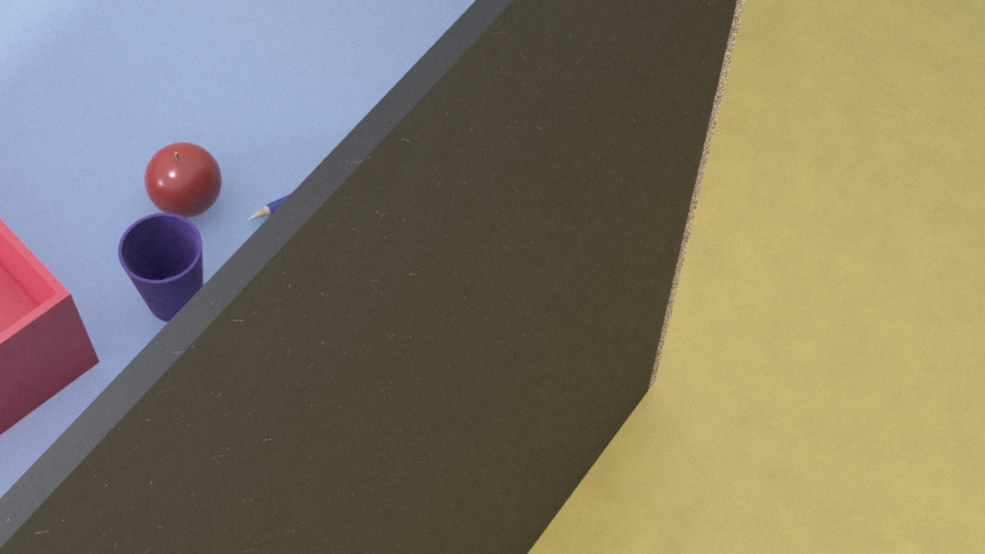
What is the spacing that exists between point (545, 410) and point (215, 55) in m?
0.53

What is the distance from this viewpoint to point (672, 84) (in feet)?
4.74

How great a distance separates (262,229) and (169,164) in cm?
53.3

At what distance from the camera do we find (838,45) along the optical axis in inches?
99.78

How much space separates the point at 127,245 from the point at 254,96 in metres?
0.26

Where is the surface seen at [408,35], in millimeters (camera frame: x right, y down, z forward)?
(-87, -250, 1583)

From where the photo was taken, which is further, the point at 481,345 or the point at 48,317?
the point at 481,345

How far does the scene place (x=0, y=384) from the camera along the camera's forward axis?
1.29 meters

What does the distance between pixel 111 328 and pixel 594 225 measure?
0.46m

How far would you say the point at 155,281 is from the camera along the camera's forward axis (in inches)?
52.01

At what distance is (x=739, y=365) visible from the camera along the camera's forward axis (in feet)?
7.28

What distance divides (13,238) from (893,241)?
1449 millimetres

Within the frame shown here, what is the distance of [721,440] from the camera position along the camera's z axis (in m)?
2.15

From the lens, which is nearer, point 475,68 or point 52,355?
point 475,68

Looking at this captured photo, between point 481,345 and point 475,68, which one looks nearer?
point 475,68

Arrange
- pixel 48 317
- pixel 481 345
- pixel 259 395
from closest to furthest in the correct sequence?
pixel 259 395
pixel 48 317
pixel 481 345

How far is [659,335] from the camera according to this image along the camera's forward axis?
2042 mm

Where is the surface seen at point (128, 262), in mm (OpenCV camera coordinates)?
(-321, -13, 1354)

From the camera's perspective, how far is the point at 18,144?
4.927 ft

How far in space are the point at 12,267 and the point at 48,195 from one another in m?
0.12

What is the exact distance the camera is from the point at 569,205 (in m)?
1.36

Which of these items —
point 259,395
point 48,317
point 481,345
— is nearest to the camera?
point 259,395

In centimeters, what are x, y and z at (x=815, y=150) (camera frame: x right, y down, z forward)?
(51.0, -20.0, 242.1)
